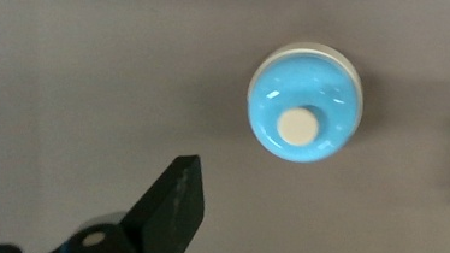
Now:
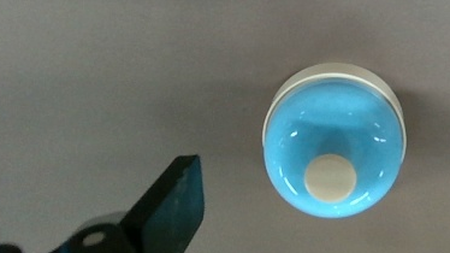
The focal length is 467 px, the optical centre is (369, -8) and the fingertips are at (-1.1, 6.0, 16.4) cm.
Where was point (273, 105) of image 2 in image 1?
[255, 74]
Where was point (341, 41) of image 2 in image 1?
[308, 25]
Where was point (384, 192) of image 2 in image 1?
[344, 140]
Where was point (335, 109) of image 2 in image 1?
[303, 76]
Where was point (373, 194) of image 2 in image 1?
[335, 141]
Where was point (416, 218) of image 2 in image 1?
[377, 167]
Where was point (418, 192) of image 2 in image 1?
[376, 144]
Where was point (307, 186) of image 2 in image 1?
[281, 133]
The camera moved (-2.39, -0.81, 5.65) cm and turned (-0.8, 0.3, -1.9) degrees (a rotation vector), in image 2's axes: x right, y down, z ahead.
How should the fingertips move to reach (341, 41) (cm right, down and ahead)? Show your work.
Match in image 1: (308, 25)
Lens distortion: small
Without the rotation = (308, 25) rotated by (0.8, -0.3, 1.9) degrees = (305, 16)
Disparity in x = 305 - 341 = -36 px
Pixels from centre = 305 - 369 = -64 px
Depth = (focal length * move right - pixels from centre * move ahead) / disparity = (467 * (-2.39) - (-64) * 5.65) / (-36) = (-1116.13 - (-361.6)) / (-36) = -754.53 / (-36) = 21.0 cm
Right of the camera = (x - centre x) * depth / focal length = (341 - 369) * 21.0 / 467 = -1.3 cm
Down from the camera = (y - centre y) * depth / focal length = (41 - (-8)) * 21.0 / 467 = 2.2 cm
Offset = (right, down, depth) - fingertips = (-1.3, 2.2, 21.0) - (-1.1, 6.0, 16.4) = (-0.2, -3.8, 4.6) cm
Would the fingertips close on that exact spot? no
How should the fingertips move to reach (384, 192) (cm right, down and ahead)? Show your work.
Match in image 1: (344, 140)
Lens distortion: small
Without the rotation = (344, 140) rotated by (0.8, -0.3, 1.9) degrees = (337, 132)
Disparity in y = 132 - 192 = -60 px
Pixels from centre = 132 - (-8) = 140 px
Depth = (focal length * move down - pixels from centre * move ahead) / disparity = (467 * (-0.81) - 140 * 5.65) / (-60) = (-378.27 - 791) / (-60) = -1169.27 / (-60) = 19.5 cm
Right of the camera = (x - centre x) * depth / focal length = (384 - 369) * 19.5 / 467 = 0.6 cm
Down from the camera = (y - centre y) * depth / focal length = (192 - (-8)) * 19.5 / 467 = 8.4 cm
Offset = (right, down, depth) - fingertips = (0.6, 8.4, 19.5) - (-1.1, 6.0, 16.4) = (1.7, 2.4, 3.1) cm
Would the fingertips close on that exact spot? no
